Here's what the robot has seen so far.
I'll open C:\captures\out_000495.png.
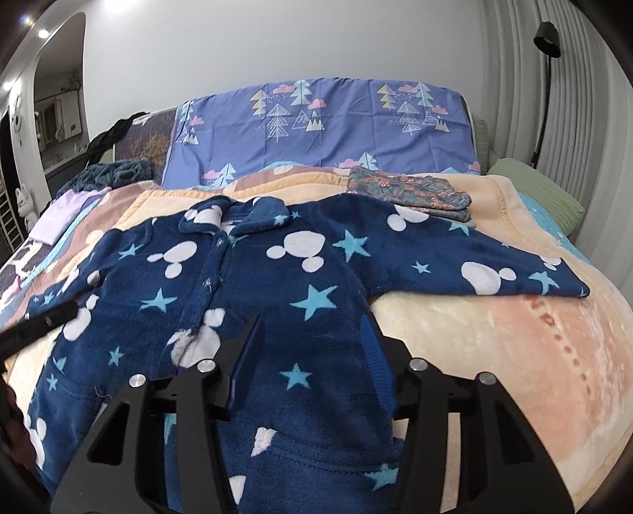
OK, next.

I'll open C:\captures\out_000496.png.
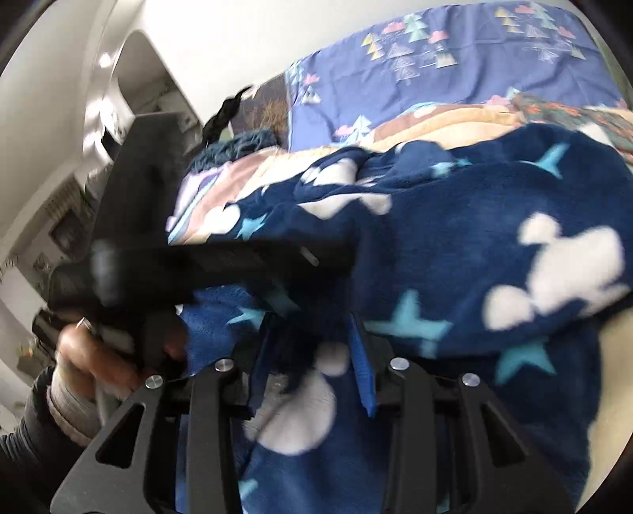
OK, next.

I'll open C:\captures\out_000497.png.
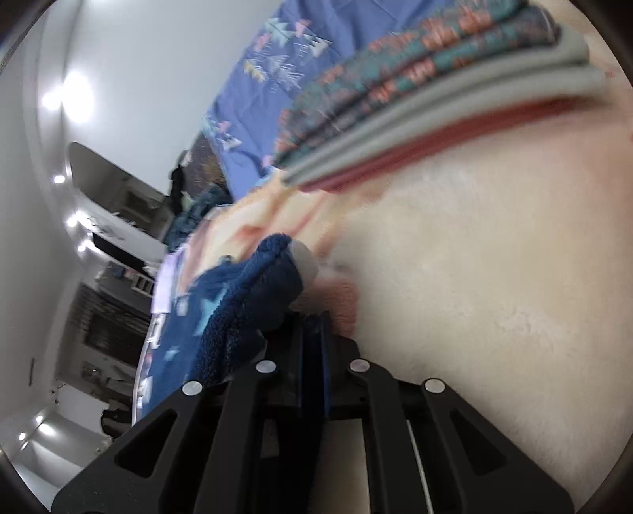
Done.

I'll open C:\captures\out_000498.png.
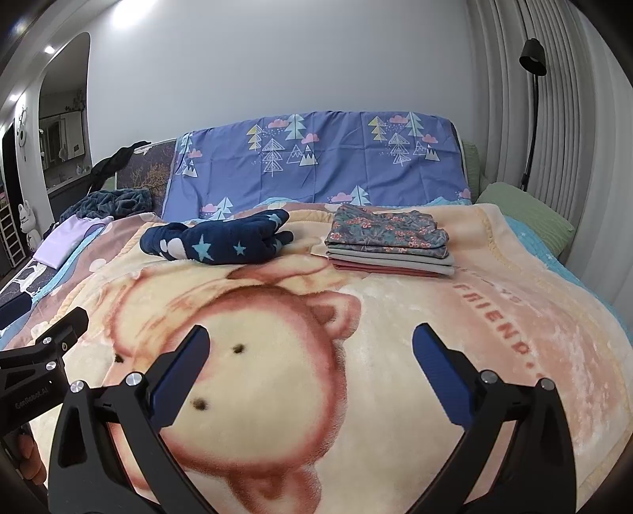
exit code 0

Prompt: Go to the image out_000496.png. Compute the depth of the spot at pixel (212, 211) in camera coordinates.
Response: Approx. 687 mm.

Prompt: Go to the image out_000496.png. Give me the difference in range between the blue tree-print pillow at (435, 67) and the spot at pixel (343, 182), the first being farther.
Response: Approx. 299 mm.

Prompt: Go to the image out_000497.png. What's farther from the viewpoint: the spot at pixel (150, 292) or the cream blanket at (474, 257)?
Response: The spot at pixel (150, 292).

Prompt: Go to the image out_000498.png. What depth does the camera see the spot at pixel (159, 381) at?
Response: Approx. 64 mm.

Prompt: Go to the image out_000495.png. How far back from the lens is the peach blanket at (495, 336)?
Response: Approx. 198 mm.

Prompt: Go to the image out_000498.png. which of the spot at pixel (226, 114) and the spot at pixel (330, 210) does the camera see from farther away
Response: The spot at pixel (226, 114).

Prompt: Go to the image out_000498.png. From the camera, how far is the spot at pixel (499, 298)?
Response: Approx. 306 mm.

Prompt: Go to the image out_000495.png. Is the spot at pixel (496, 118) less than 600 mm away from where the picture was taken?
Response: No.

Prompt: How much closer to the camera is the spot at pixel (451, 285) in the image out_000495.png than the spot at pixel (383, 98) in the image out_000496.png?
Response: 481 mm.

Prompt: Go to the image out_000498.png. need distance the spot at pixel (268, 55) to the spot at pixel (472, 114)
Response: Approx. 1260 mm.

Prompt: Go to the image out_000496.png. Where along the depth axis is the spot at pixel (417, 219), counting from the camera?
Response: Approx. 153 mm.

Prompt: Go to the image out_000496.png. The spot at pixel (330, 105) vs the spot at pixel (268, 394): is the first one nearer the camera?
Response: No.

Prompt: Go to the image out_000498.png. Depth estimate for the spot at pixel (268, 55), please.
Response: Approx. 952 mm.

